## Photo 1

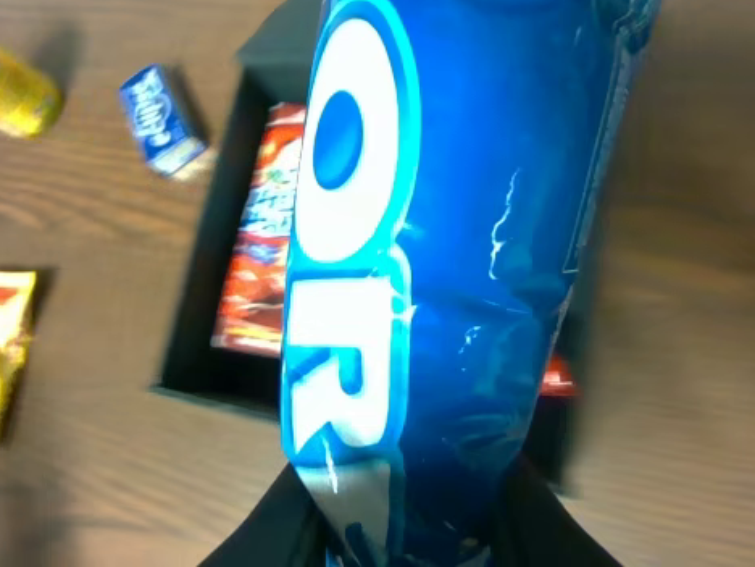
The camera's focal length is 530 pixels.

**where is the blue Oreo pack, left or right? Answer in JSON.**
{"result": "left"}

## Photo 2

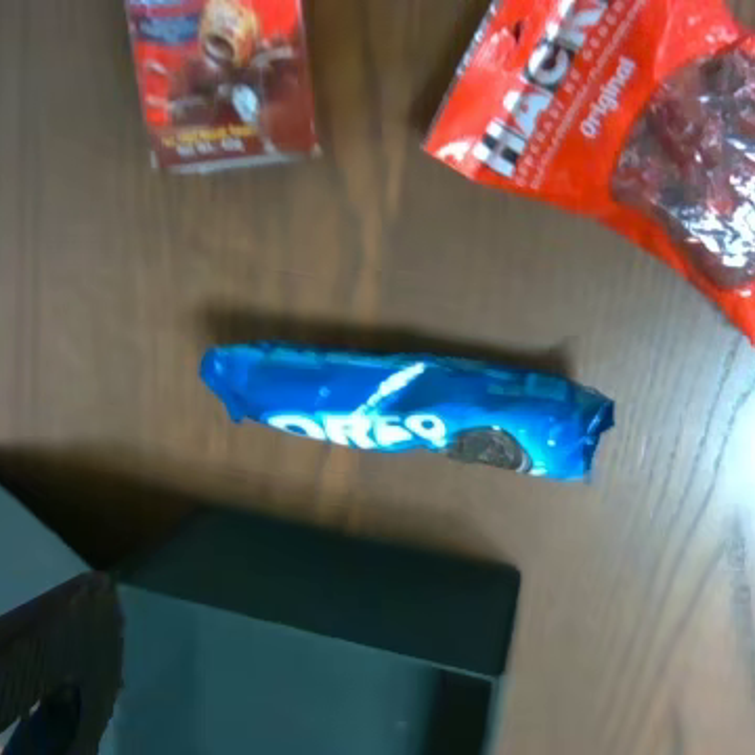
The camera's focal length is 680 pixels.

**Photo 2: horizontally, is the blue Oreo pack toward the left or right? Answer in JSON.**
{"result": "right"}

